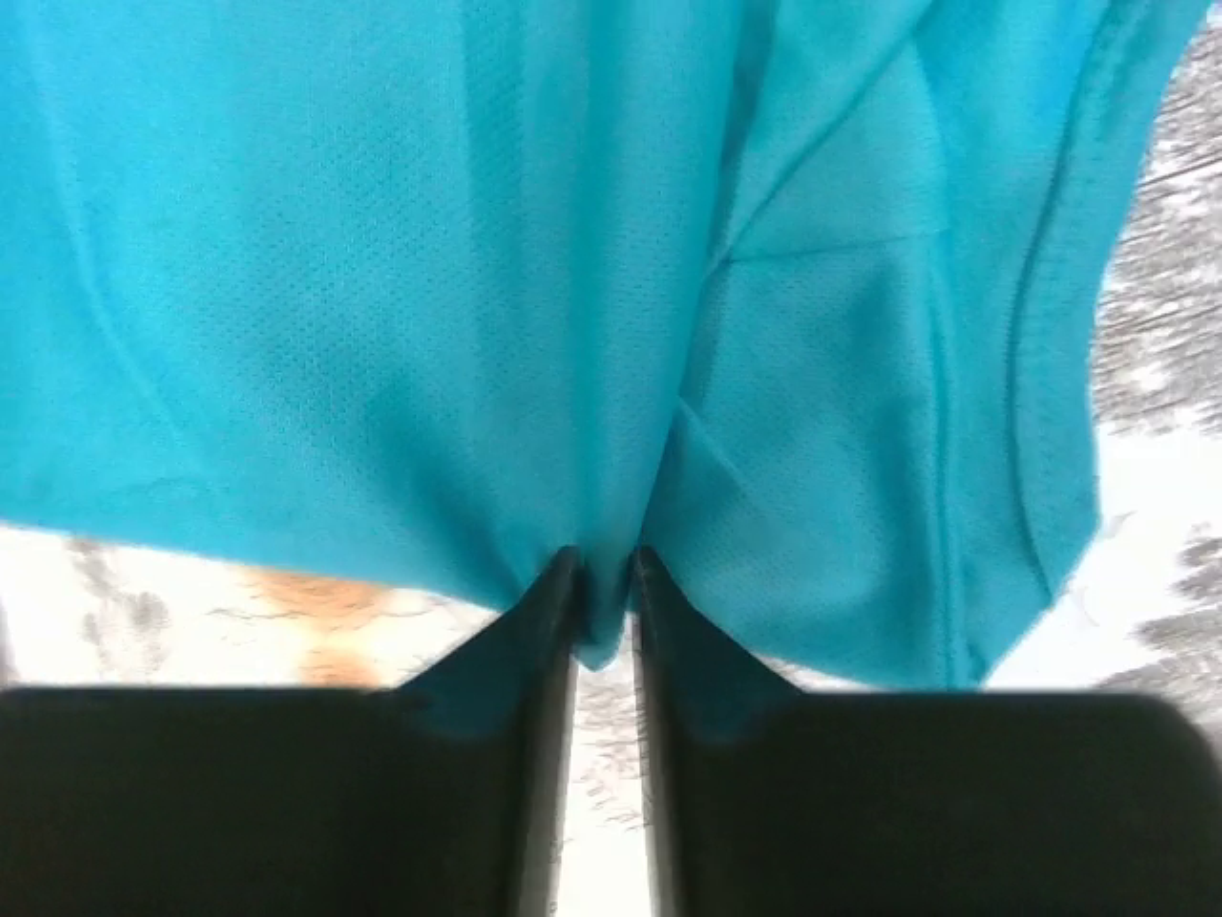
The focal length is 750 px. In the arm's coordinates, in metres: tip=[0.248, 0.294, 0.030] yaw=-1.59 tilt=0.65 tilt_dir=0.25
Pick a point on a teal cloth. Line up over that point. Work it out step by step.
Teal cloth: pixel (430, 295)
Going straight down, the gripper lands at: (606, 560)
Error right in the image: about -0.036 m
Error up in the image: about 0.051 m
Image right, in the arm's axes = (cos(yaw), sin(yaw)) = (cos(-1.59), sin(-1.59)) = (-0.019, -1.000)
Image up, in the arm's axes = (-sin(yaw), cos(yaw)) = (1.000, -0.019)
Move = error right * image right + error up * image up = -0.036 * (-0.019, -1.000) + 0.051 * (1.000, -0.019) = (0.052, 0.035) m
Goal = tip + move = (0.248, 0.294) + (0.052, 0.035) = (0.300, 0.329) m
Distance to move = sqrt(0.052^2 + 0.035^2) = 0.063 m
Lined up before the move (within 0.02 m)? 0.063 >= 0.02, so no
